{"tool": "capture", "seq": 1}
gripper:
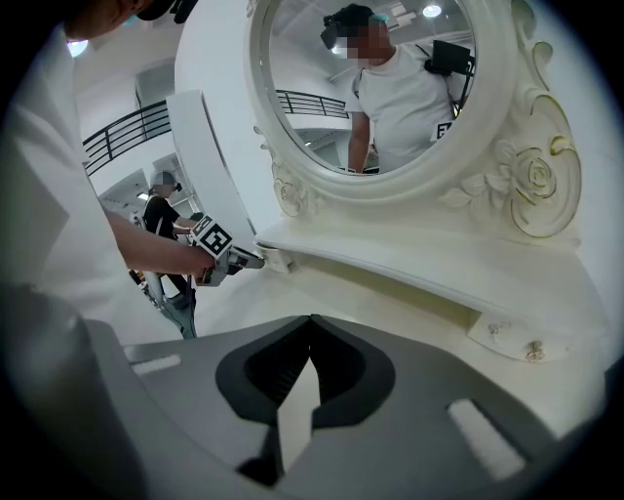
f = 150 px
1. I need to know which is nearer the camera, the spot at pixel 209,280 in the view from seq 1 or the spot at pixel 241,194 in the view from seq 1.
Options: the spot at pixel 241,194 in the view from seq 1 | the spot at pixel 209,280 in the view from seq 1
the spot at pixel 209,280 in the view from seq 1
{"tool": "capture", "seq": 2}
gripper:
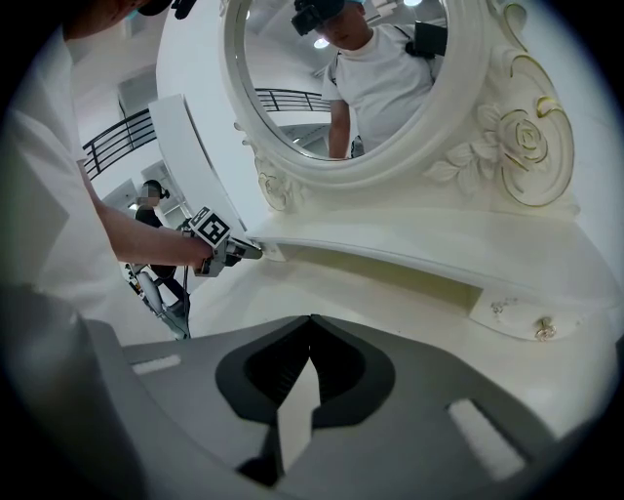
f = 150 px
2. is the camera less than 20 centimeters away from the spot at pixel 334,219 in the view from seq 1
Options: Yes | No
No
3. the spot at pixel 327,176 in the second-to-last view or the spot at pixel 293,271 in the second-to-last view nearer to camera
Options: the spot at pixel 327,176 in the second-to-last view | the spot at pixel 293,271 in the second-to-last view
the spot at pixel 327,176 in the second-to-last view
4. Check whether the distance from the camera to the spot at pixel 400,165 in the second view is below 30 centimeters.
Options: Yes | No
Yes
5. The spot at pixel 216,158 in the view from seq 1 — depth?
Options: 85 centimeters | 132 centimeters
85 centimeters
